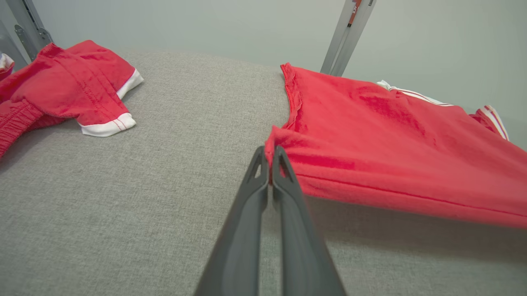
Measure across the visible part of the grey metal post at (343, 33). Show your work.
Physical size: about 8.0 cm
Opposite edges: (334, 29), (358, 40)
Size in the image = sqrt((358 - 334)^2 + (40 - 29)^2) = 26 px
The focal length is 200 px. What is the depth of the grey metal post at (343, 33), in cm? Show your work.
Depth = focal length * physical size / size in the image = 200 * 8.0 / 26 = 61.5 cm
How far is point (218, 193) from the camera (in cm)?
17.9
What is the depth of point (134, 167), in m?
0.185
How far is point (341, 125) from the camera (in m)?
0.248
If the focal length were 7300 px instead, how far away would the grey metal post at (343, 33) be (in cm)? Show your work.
Depth = focal length * physical size / size in the image = 7300 * 8.0 / 26 = 2246.2 cm
